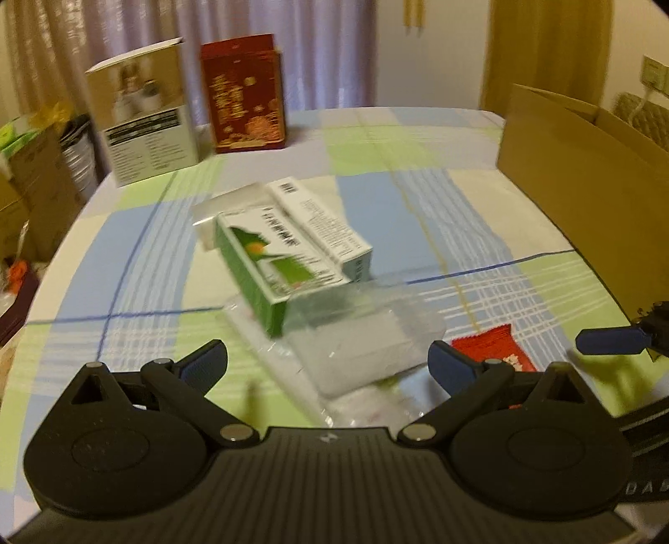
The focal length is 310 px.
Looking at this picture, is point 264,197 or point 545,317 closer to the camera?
point 545,317

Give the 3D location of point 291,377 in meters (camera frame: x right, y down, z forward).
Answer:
(-0.021, 0.061, 0.164)

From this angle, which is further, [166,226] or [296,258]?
[166,226]

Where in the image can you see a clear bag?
[367,401]

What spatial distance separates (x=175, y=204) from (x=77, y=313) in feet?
0.55

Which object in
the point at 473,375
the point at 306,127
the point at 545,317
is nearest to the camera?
the point at 473,375

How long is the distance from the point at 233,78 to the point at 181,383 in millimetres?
390

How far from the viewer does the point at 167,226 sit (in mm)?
296

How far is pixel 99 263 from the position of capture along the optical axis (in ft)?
0.85

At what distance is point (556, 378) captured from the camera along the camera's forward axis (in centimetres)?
7.3

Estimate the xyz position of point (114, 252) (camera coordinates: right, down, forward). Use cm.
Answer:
(-22.4, -1.5, 27.0)

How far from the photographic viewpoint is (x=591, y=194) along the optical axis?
0.722 feet

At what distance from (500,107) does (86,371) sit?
0.83 metres

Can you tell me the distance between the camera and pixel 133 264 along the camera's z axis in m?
0.26

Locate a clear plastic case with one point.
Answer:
(359, 335)

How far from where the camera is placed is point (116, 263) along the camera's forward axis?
0.26 metres

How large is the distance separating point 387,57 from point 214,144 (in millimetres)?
992

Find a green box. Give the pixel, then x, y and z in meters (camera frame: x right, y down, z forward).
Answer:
(268, 258), at (-0.039, -0.005, 0.201)

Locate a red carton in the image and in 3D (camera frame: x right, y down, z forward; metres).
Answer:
(243, 92), at (-0.112, -0.229, 0.355)

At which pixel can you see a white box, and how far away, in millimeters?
(322, 221), 231 millimeters

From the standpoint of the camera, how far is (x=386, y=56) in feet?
3.41

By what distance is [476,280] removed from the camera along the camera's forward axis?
0.767 feet

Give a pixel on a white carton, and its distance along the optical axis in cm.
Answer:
[146,125], 32.9 cm
